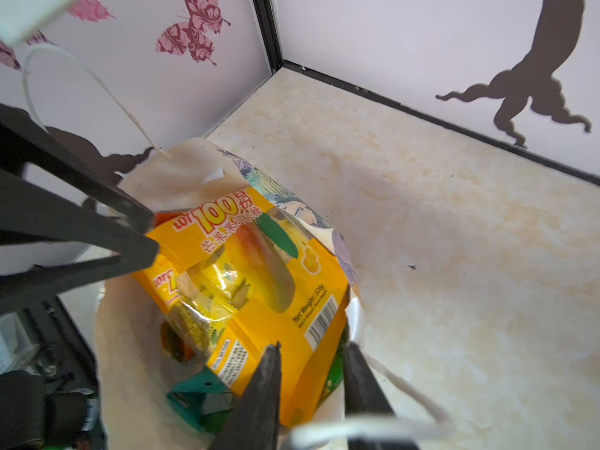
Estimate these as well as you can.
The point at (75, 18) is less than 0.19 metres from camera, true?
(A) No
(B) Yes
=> A
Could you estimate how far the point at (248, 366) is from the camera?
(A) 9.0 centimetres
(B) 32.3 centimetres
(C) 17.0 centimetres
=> C
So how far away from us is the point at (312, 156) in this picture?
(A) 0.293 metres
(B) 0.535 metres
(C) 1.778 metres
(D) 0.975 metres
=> B
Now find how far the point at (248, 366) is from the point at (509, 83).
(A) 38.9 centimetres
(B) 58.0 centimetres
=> B
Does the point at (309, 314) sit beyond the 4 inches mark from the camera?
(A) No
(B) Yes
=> B
